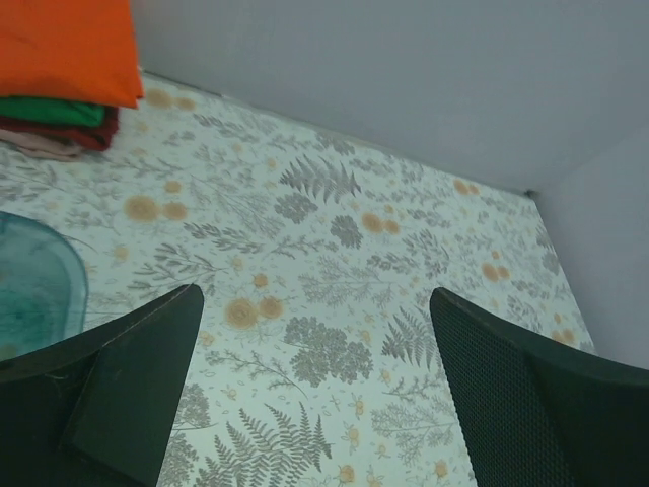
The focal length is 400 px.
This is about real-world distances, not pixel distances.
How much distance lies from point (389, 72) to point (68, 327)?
593 mm

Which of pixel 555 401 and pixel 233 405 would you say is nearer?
pixel 555 401

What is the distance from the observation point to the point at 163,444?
0.382ft

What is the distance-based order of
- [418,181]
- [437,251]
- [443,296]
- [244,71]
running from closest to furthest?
[443,296] → [244,71] → [437,251] → [418,181]

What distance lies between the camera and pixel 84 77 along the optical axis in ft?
1.410

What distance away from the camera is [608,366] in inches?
3.00

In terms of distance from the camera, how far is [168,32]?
58.2cm

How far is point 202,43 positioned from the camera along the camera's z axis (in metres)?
0.599

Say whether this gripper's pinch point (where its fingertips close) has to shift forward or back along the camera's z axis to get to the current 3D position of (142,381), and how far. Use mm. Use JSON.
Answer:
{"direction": "back", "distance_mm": 48}

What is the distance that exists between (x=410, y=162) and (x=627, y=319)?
1.718 ft

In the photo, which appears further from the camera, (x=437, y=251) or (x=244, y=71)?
(x=437, y=251)

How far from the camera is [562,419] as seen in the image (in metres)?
0.068

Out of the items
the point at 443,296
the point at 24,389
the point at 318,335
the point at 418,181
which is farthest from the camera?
the point at 418,181

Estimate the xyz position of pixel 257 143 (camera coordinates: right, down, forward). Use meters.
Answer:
(-0.096, -0.167, 0.642)

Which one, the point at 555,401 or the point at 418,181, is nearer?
the point at 555,401

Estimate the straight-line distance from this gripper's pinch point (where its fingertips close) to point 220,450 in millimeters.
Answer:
333

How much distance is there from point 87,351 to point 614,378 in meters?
0.100

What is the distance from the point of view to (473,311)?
0.373 feet

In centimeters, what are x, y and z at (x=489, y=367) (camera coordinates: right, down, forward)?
(4.2, 3.0, 9.7)

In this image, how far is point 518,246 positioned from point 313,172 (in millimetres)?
482

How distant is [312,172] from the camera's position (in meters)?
0.665

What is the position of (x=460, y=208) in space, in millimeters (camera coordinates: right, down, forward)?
(294, -79, 809)

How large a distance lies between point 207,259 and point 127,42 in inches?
11.03

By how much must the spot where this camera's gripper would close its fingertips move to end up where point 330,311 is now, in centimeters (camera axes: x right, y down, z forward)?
(2.0, 7.1, 39.8)

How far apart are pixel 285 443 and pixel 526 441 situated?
0.406 metres

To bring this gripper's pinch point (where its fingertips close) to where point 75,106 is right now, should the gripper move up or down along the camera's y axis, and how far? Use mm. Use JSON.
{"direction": "up", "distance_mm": 177}

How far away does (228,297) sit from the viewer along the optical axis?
0.491 meters
